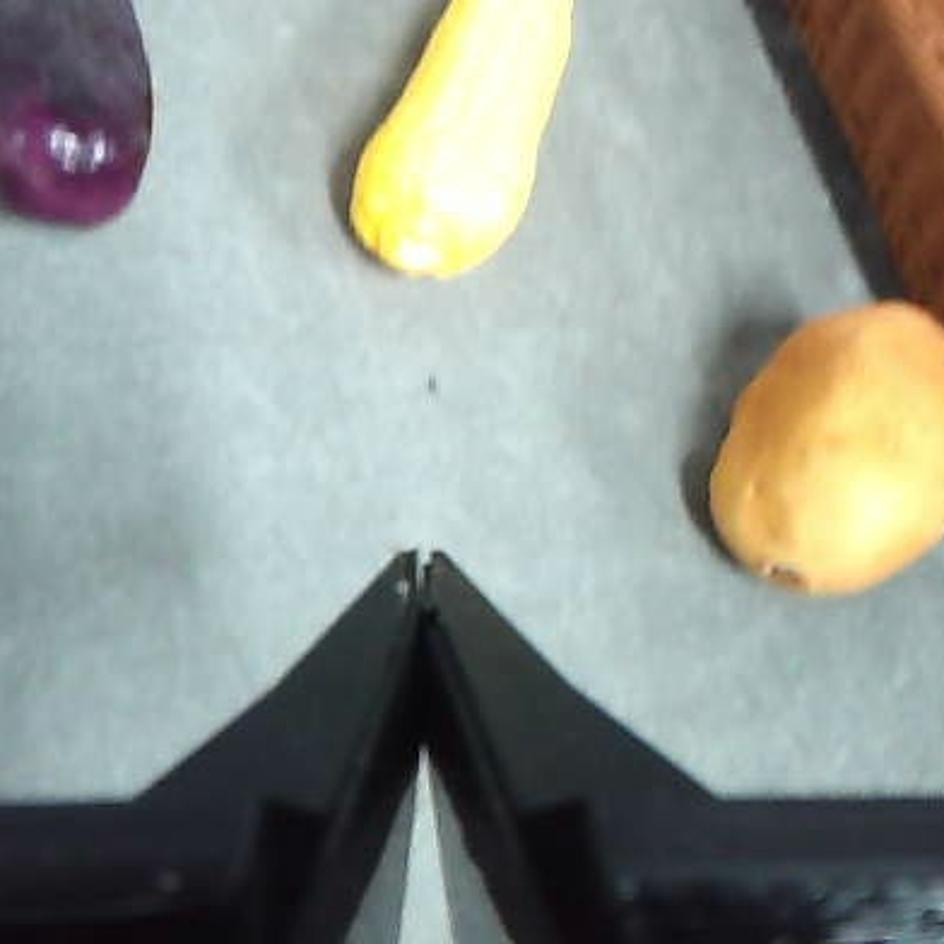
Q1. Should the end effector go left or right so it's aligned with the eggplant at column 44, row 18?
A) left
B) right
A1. A

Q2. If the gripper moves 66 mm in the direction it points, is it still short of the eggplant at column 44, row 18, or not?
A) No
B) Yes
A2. B

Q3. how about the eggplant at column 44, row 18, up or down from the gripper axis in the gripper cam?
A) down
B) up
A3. B

